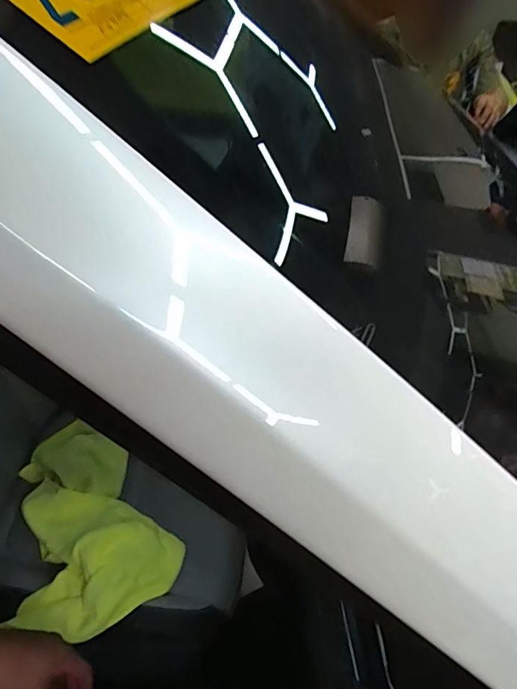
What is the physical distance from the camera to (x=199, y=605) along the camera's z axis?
2.326ft

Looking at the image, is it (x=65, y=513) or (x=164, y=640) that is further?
(x=164, y=640)

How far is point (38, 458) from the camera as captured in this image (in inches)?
35.44

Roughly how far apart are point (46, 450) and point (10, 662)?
553 mm

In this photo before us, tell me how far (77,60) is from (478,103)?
155.4 centimetres

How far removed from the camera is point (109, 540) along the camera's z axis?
716mm

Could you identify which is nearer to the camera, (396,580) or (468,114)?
(396,580)

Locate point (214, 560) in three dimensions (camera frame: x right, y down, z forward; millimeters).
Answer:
(-83, 404, 802)

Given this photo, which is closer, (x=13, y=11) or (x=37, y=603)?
(x=13, y=11)

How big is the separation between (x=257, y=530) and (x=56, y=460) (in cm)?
47.3

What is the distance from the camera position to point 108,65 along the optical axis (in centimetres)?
18.6

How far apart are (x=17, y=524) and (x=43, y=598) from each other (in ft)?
0.633

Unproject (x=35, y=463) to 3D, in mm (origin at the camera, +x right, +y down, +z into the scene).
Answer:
(-476, 259, 895)

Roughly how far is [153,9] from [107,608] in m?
0.738

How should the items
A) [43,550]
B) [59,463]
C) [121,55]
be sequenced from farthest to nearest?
[59,463], [43,550], [121,55]

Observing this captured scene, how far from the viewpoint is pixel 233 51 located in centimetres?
170.8

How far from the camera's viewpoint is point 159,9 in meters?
0.222

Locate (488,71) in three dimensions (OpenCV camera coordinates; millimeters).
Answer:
(727, -868, 1555)

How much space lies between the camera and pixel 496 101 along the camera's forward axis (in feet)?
4.723

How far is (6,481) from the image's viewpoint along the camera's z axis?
823 millimetres

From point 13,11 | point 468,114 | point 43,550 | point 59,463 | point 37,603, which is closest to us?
point 13,11

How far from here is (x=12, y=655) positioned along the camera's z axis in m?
0.416
